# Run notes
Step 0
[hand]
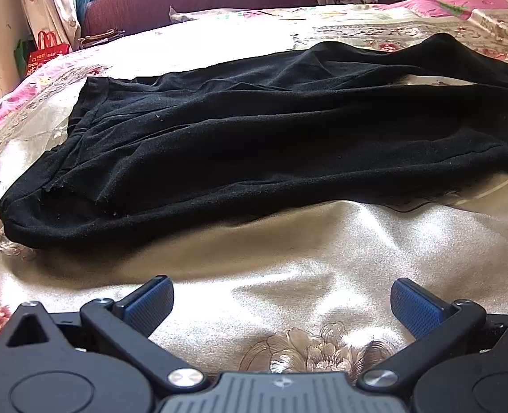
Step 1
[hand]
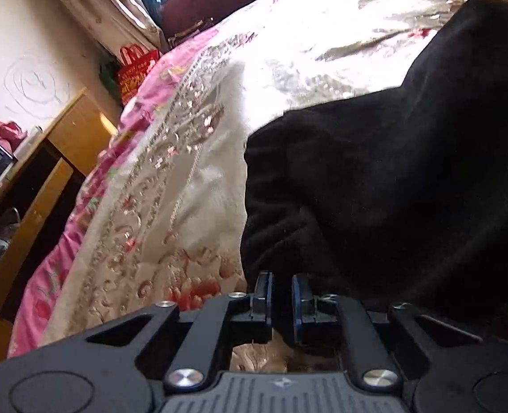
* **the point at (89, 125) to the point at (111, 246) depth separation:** 85.5 centimetres.
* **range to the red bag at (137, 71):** 200.0 centimetres.
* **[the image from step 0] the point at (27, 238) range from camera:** 22.8 centimetres.
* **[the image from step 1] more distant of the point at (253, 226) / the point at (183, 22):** The point at (183, 22).
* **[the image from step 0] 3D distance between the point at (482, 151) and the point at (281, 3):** 202.0 centimetres.
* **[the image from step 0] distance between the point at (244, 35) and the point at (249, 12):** 43.1 centimetres.
